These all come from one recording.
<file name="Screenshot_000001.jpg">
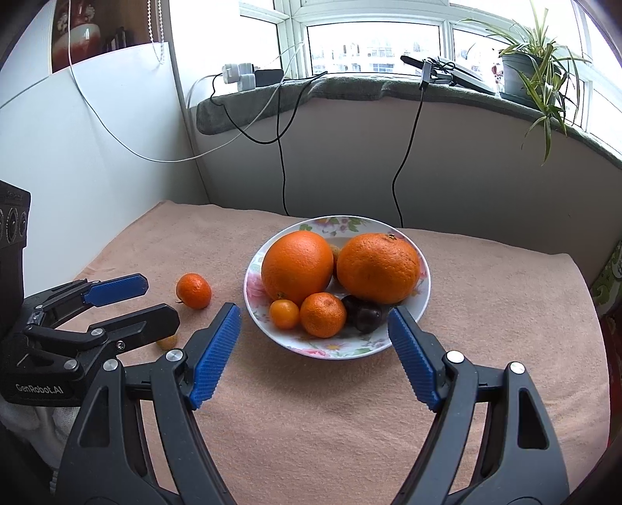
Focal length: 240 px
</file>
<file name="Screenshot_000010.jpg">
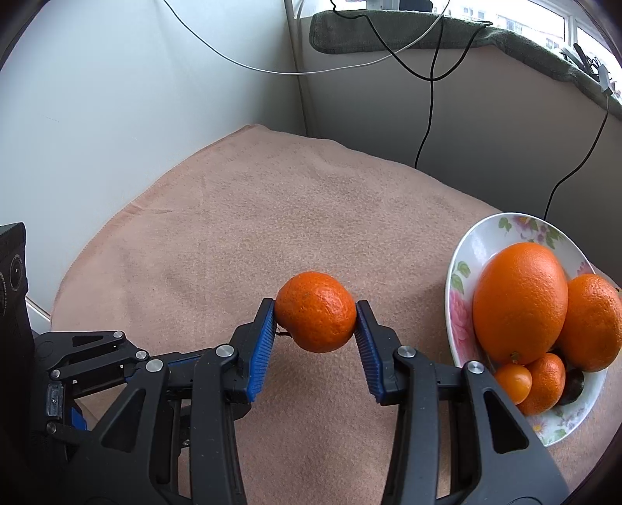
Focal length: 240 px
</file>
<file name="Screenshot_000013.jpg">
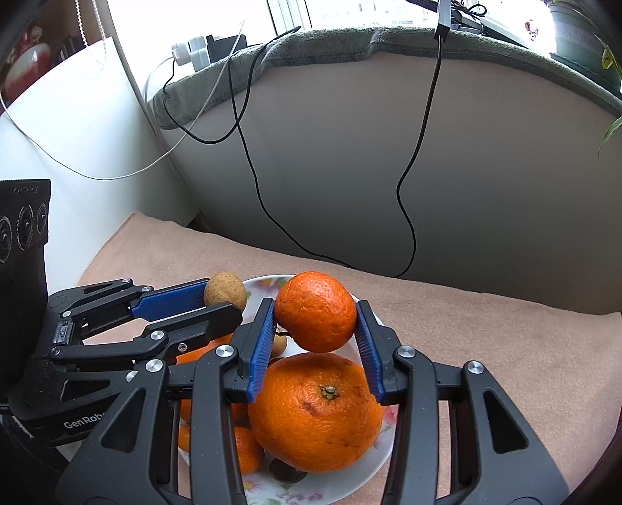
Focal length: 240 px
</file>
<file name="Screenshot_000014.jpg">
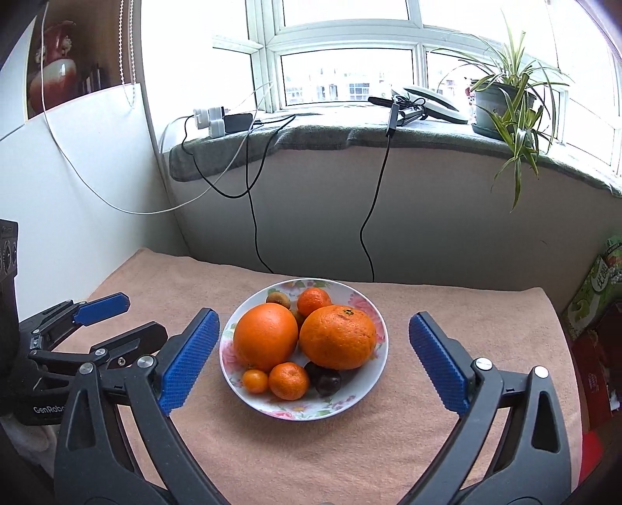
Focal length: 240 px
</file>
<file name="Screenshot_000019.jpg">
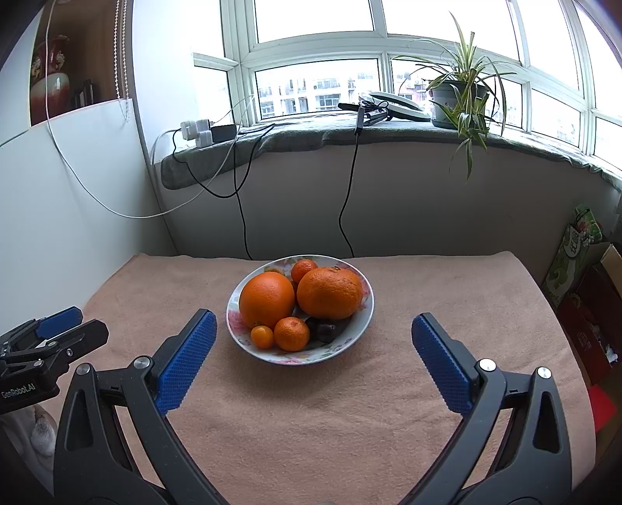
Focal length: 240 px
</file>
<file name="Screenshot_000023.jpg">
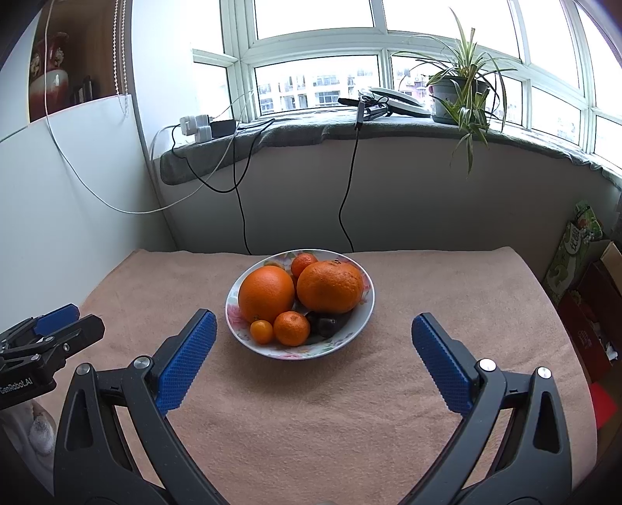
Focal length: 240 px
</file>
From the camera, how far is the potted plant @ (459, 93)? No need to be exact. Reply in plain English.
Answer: The depth is 11 in.
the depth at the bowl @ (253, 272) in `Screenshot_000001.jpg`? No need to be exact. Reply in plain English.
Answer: It's roughly 9 in from the lens.
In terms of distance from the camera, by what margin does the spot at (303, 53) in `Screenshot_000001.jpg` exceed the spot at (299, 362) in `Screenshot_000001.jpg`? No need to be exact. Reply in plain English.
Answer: Depth difference is 27 in.
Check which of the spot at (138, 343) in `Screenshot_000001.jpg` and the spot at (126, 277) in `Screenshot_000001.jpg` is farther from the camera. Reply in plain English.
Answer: The spot at (126, 277) in `Screenshot_000001.jpg`, by depth.
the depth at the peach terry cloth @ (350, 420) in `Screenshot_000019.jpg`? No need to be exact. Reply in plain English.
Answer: Roughly 7 in from the viewpoint.
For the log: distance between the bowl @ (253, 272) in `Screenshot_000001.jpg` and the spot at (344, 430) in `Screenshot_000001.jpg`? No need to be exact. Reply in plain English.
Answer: I get 7 in.
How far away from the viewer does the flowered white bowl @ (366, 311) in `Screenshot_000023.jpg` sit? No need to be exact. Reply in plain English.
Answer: The flowered white bowl @ (366, 311) in `Screenshot_000023.jpg` sits about 10 in away.
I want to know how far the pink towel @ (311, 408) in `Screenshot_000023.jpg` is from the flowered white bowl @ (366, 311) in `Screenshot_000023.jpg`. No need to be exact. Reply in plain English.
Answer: I get 5 in.
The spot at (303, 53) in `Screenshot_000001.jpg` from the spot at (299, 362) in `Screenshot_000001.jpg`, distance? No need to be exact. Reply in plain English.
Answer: Just about 49 in.
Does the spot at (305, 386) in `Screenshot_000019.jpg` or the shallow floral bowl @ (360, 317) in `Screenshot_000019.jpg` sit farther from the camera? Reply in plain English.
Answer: The shallow floral bowl @ (360, 317) in `Screenshot_000019.jpg`, by depth.
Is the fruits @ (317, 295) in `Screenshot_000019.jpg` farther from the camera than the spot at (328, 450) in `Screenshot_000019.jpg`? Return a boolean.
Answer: true
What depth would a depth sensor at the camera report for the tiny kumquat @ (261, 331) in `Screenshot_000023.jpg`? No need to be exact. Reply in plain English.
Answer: Depth: 9 in.
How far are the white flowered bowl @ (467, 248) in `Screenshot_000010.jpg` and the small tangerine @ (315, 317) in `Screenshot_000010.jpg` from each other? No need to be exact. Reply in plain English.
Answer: Roughly 4 in in a straight line.
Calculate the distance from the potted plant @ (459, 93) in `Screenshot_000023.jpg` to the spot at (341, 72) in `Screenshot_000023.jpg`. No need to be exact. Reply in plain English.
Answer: roughly 36 in
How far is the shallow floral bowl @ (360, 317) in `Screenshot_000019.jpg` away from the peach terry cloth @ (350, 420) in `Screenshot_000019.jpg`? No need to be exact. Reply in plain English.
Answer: It's about 4 in.
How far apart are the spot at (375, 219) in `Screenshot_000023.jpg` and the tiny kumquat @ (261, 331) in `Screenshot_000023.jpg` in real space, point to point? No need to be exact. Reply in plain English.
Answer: approx 14 in
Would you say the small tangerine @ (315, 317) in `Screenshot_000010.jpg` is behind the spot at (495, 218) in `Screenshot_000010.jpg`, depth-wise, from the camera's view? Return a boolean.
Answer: false
